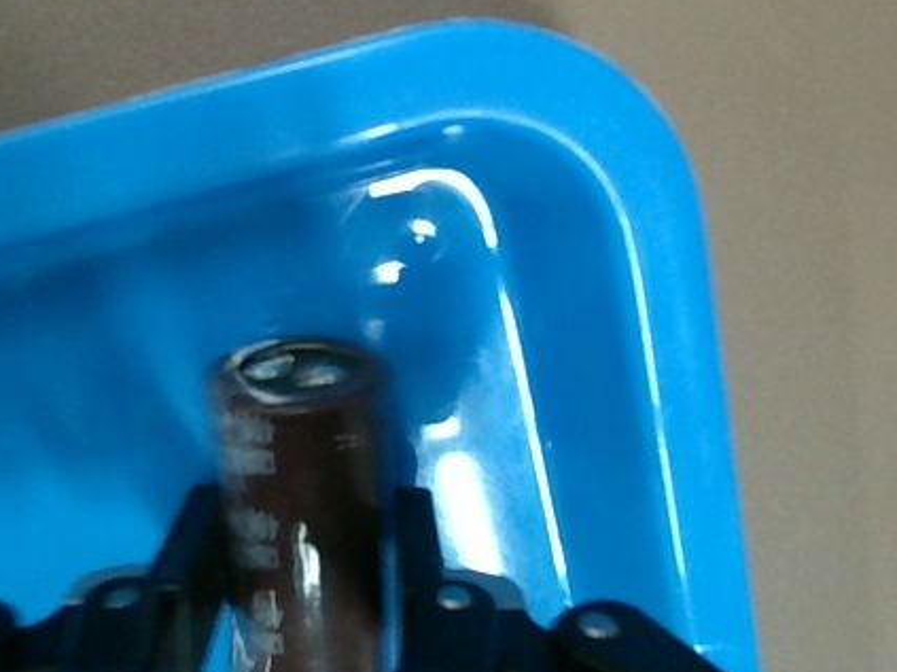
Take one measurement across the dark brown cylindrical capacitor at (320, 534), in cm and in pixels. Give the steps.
True size ≈ 2.5 cm
Edge pixels: (230, 534), (378, 534)
Size in the image = 378 - 230 = 148 px
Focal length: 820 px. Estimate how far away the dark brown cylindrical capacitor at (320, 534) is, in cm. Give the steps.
Depth = focal length · true size / size in the image = 820 · 2.5 / 148 = 13.9 cm
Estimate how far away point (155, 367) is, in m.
0.146
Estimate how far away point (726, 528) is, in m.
0.133
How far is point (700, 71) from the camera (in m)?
0.145
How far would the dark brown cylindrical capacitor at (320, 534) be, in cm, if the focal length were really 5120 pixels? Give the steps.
Depth = focal length · true size / size in the image = 5120 · 2.5 / 148 = 86.5 cm
